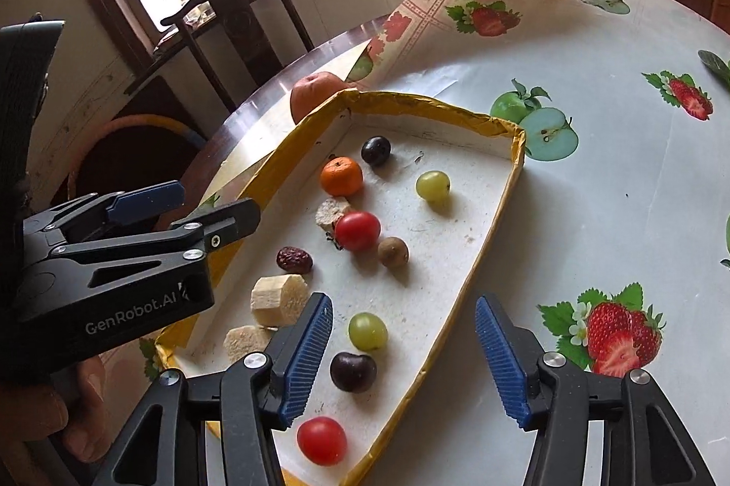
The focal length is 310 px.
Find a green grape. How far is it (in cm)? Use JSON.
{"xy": [367, 328], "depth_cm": 17.9}
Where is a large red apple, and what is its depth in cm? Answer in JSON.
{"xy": [311, 91], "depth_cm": 28.9}
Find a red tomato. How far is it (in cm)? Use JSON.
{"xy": [322, 438], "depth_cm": 14.1}
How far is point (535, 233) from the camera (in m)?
0.212
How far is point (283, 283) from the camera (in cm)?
19.7
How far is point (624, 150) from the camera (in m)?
0.214
